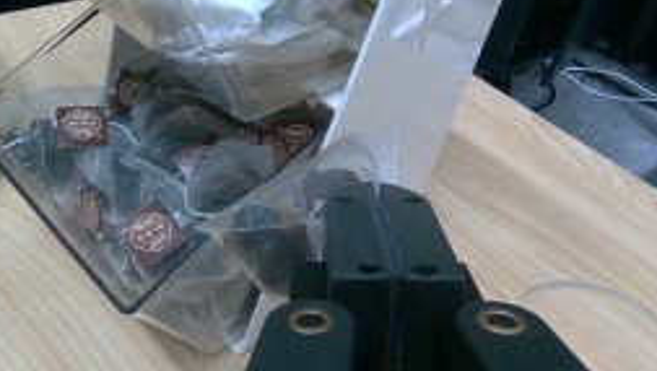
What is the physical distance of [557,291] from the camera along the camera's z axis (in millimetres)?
326

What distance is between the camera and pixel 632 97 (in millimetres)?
1824

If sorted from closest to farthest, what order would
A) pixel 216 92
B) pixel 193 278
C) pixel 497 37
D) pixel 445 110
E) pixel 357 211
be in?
1. pixel 357 211
2. pixel 216 92
3. pixel 193 278
4. pixel 445 110
5. pixel 497 37

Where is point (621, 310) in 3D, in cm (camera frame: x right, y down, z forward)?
(16.9, 7.2, 32.5)

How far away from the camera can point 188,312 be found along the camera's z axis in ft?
0.742

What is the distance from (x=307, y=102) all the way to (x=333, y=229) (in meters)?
0.145

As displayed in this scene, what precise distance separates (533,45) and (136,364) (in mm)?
1668

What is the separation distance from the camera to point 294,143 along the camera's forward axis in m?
0.220

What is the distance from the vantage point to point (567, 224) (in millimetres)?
374

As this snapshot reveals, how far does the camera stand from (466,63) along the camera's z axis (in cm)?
25.3

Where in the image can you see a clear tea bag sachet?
(268, 237)

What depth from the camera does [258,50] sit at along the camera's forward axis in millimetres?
167

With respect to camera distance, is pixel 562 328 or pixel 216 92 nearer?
pixel 216 92

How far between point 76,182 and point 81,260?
6.1 cm

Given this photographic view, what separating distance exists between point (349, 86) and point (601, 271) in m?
0.238

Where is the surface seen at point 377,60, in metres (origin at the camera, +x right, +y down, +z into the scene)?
(0.017, -0.042, 0.195)

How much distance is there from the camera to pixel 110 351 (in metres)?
0.249

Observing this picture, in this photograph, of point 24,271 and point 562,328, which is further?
point 562,328
